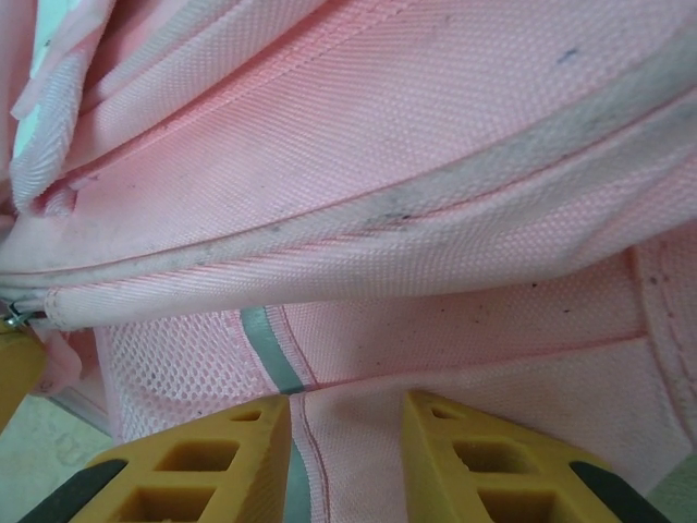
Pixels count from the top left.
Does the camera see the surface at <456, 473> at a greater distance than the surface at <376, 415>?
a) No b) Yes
a
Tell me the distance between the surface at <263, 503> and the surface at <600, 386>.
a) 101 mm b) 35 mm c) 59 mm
c
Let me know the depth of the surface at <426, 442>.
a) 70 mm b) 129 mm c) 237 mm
a
